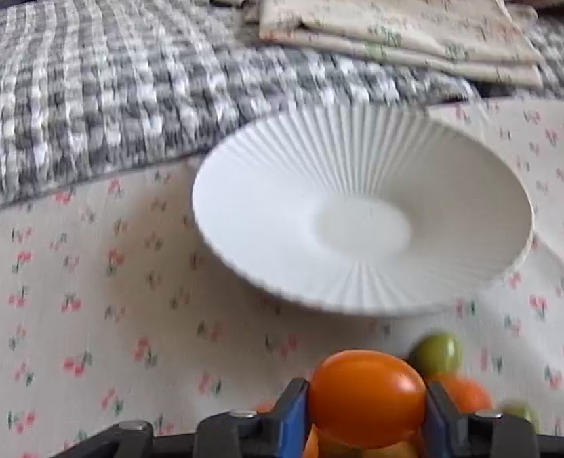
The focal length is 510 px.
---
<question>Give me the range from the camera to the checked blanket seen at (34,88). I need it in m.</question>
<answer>0.399 m</answer>
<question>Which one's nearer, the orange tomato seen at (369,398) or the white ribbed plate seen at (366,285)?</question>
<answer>the orange tomato</answer>
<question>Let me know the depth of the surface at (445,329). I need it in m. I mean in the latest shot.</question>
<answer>0.271 m</answer>
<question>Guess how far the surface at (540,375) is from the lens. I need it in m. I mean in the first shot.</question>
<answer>0.240 m</answer>
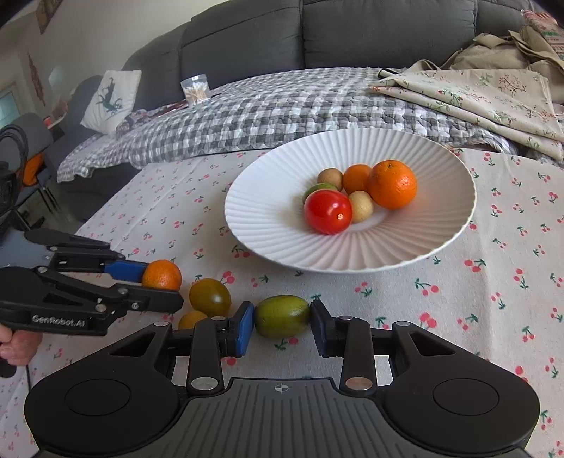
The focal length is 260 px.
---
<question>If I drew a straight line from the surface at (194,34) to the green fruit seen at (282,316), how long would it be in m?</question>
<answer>1.276 m</answer>
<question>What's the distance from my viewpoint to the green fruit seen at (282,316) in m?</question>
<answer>0.131 m</answer>
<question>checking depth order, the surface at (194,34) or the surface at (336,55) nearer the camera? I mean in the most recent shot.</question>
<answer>the surface at (336,55)</answer>
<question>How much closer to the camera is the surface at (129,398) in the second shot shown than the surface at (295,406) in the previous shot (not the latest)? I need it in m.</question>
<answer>0.072 m</answer>
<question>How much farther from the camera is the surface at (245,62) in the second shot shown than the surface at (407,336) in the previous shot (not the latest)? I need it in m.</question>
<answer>0.522 m</answer>
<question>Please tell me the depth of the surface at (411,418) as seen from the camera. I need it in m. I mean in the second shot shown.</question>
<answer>0.041 m</answer>
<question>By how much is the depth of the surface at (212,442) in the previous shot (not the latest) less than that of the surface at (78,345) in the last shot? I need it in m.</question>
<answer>0.103 m</answer>
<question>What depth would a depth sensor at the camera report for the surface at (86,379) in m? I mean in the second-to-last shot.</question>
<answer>0.254 m</answer>
